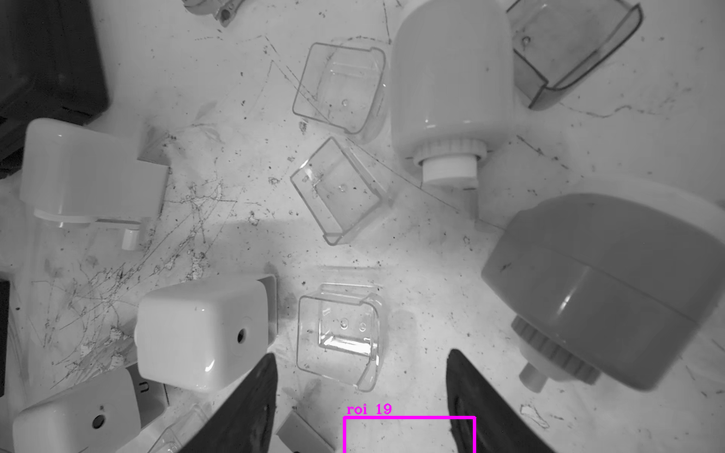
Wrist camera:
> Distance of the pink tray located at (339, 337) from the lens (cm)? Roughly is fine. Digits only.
21
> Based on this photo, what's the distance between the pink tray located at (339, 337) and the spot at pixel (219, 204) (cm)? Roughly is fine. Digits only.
16
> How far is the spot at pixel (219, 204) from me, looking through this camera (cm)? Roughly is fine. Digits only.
24
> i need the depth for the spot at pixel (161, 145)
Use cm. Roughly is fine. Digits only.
26
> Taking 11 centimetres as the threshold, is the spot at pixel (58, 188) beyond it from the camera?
Yes.
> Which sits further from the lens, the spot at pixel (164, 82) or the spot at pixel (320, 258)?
spot at pixel (164, 82)
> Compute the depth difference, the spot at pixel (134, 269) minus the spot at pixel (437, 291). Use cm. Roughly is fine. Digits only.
8
